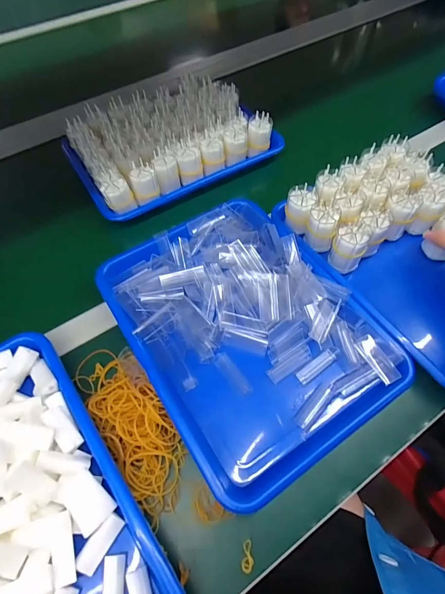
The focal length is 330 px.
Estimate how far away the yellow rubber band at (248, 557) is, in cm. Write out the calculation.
Endpoints: (247, 539), (247, 575)
True span ~ 3.2 cm
Span in pixels = 575 - 539 = 36 px
Depth = focal length * true span / span in pixels = 330 * 3.2 / 36 = 29.3 cm
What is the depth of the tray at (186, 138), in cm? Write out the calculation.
Endpoints: (88, 190), (269, 113)
True span ~ 33.4 cm
Span in pixels = sqrt((269 - 88)**2 + (190 - 113)**2) = 197 px
Depth = focal length * true span / span in pixels = 330 * 33.4 / 197 = 55.9 cm
